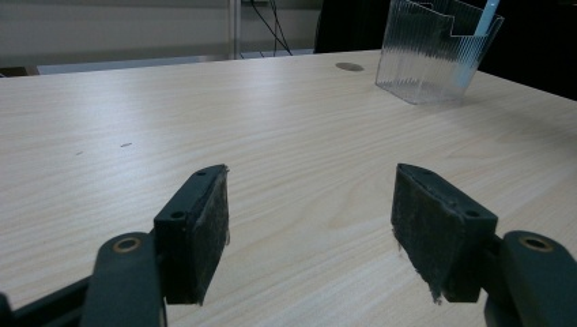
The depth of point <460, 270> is 7 centimeters.
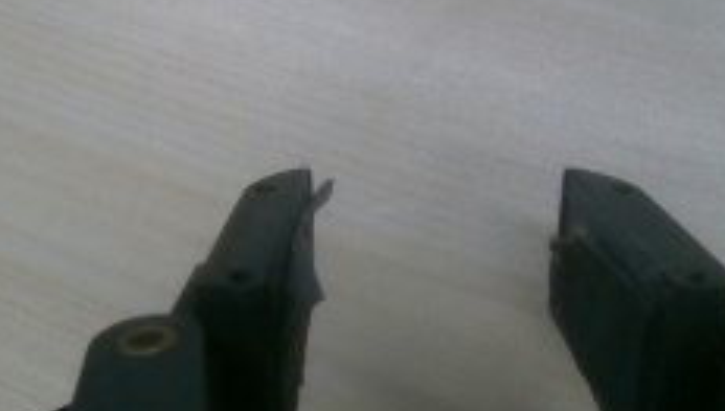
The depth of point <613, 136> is 13 centimeters.
